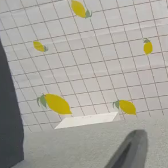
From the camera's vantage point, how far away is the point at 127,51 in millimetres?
930

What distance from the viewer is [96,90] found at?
1037 mm

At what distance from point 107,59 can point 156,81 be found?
0.18 m

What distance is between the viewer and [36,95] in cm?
115.1

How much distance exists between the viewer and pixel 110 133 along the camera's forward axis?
426mm

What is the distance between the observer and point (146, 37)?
88.6 cm

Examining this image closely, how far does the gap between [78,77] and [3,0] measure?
1.047ft

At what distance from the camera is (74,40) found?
0.99 metres

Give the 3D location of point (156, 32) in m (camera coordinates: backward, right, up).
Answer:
(-0.864, 0.215, 0.162)

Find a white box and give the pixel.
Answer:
(87, 120)

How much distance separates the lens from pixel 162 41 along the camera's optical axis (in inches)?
34.17

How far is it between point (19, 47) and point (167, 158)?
0.86m

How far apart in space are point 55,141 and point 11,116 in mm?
86

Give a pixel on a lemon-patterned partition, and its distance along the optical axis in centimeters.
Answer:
[123,41], 92.3 centimeters

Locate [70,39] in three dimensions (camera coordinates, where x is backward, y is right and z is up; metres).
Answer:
(-0.997, -0.036, 0.142)

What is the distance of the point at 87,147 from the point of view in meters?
0.40
